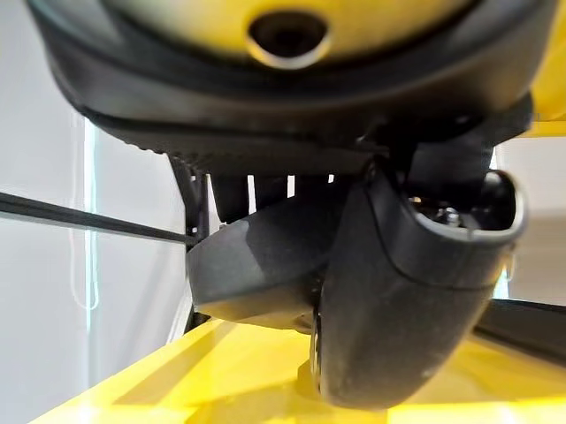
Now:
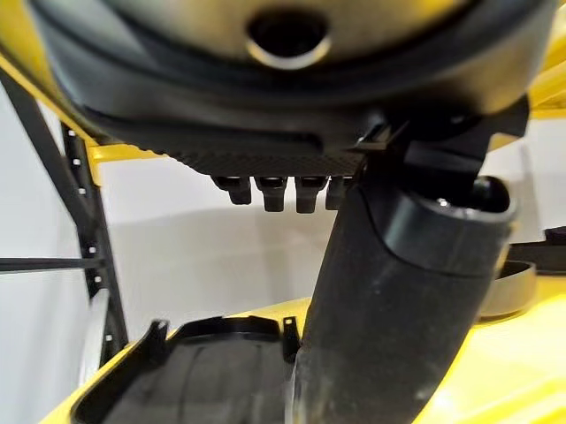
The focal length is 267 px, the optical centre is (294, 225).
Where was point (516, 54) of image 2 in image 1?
on the gripper
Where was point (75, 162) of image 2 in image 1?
hidden
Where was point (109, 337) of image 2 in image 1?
[196, 310]
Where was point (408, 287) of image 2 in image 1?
on the gripper
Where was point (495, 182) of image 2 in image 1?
on the gripper
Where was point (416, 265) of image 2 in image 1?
on the gripper
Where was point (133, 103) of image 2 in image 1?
on the gripper
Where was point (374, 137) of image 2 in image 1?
on the gripper
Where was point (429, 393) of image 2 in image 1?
on the gripper
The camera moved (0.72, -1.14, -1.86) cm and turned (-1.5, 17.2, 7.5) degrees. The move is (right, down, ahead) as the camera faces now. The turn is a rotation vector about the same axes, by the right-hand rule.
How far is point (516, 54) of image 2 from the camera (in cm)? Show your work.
In image 1: it moves with the camera, so can't triangulate
Depth ≈ 4.6 cm
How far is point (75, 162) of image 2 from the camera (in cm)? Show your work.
In image 1: hidden, so can't triangulate
Depth ≈ 56.9 cm
